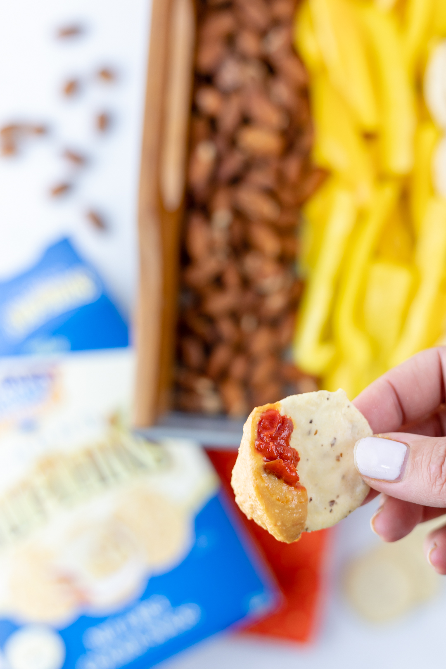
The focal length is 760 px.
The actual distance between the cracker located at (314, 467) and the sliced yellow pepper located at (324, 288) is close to 144 mm.
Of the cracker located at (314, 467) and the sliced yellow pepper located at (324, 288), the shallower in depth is the cracker.
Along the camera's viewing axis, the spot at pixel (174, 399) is 388 mm out.
